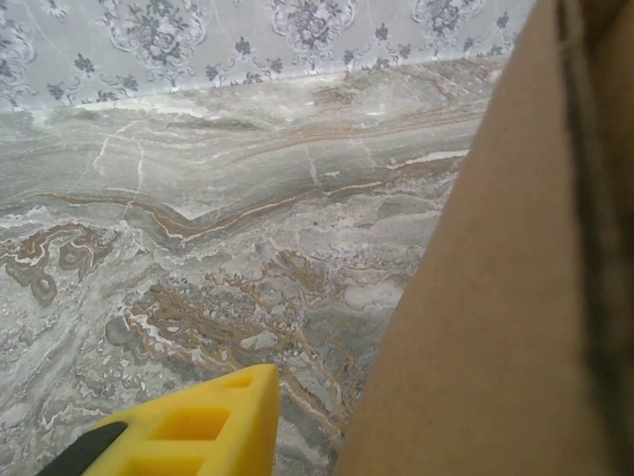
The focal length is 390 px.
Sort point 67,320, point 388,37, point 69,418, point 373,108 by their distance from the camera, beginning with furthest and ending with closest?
point 388,37, point 373,108, point 67,320, point 69,418

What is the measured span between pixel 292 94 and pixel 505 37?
0.716 feet

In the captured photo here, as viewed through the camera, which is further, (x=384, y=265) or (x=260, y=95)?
(x=260, y=95)

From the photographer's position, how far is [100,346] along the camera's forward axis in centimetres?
17.5

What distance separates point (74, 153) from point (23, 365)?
139mm

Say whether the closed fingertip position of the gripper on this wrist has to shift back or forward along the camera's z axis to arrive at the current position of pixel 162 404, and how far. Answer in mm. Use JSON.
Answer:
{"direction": "back", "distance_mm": 24}

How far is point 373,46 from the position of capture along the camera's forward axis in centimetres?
33.1

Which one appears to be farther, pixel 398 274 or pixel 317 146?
pixel 317 146

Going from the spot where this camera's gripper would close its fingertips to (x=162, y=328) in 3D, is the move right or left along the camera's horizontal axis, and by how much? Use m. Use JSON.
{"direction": "left", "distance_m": 0.076}

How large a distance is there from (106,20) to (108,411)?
249 mm

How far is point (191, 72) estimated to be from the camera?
0.998 ft

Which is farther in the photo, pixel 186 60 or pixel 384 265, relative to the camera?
pixel 186 60

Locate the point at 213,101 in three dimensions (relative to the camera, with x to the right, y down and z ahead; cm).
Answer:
(-7.9, -10.0, 28.4)

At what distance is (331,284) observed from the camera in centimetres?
19.9

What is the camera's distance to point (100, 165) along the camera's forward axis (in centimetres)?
24.2

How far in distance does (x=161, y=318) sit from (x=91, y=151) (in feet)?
0.445

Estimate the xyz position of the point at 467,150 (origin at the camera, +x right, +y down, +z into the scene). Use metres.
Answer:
(0.098, -0.060, 0.262)

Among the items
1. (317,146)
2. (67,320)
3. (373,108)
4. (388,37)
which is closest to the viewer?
(67,320)

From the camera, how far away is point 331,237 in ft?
0.707

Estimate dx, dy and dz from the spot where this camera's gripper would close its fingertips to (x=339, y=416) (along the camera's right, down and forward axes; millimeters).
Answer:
(6, 39, 69)

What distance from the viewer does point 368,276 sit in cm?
20.2

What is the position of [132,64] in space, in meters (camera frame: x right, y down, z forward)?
(-0.142, -0.130, 0.288)

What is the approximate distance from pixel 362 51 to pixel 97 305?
0.280m

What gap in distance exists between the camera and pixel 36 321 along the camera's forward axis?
0.180m

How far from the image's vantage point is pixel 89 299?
18.8 centimetres

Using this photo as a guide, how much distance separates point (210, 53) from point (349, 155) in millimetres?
142

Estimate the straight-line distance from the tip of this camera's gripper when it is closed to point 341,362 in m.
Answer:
0.085
